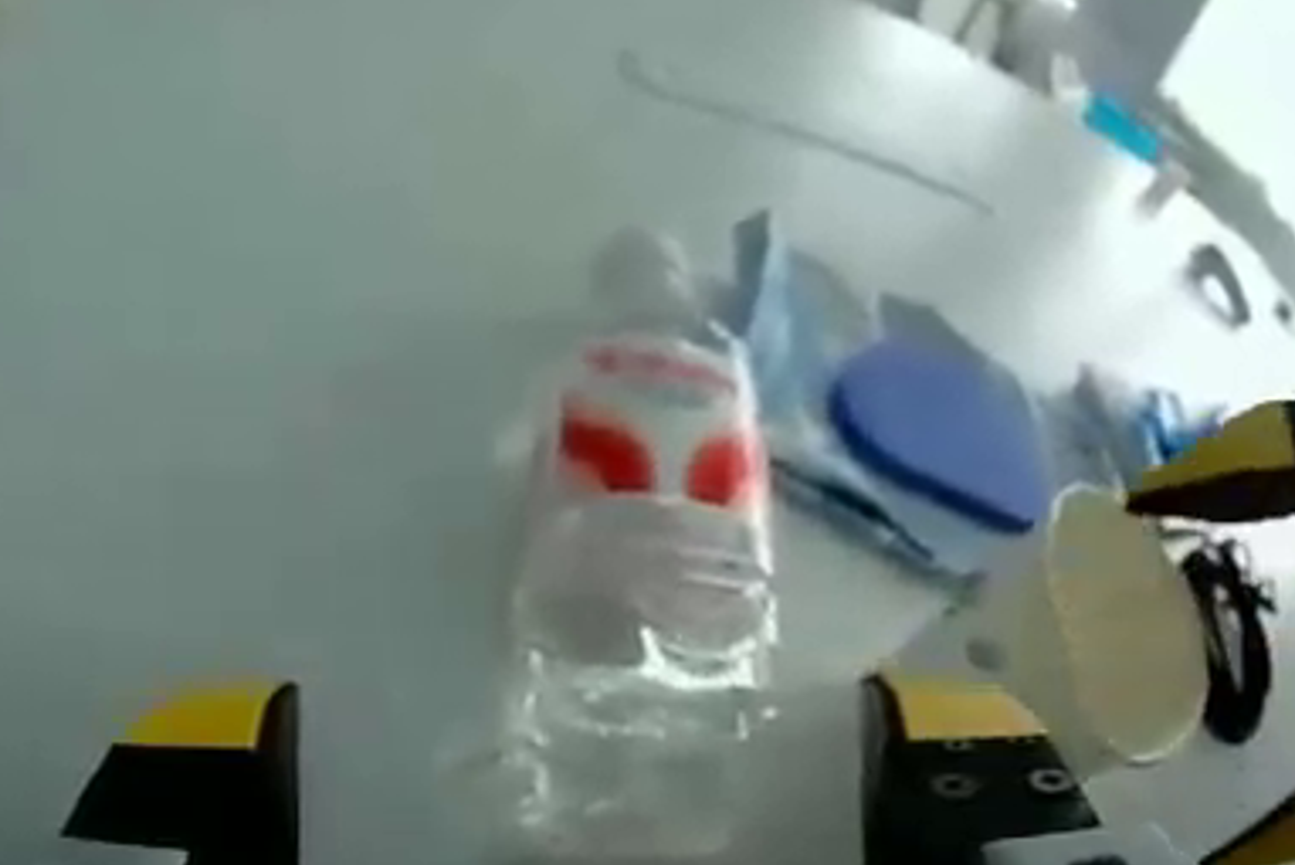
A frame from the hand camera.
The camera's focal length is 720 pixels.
[request] Tell me how wide the bottle is.
[reply] roughly 49 millimetres
